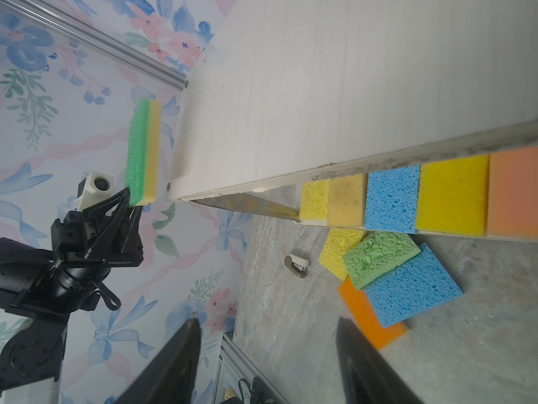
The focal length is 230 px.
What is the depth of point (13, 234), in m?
0.487
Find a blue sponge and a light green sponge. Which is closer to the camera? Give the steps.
Blue sponge: at (418, 287), depth ≈ 34.3 cm
Light green sponge: at (384, 250), depth ≈ 37.9 cm
Depths: 34.3 < 37.9
Answer: blue sponge
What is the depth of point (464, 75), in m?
0.066
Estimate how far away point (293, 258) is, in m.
0.561
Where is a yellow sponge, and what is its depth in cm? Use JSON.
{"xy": [454, 181], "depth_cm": 27.8}
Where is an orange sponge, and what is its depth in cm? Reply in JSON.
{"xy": [380, 335], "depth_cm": 37.6}
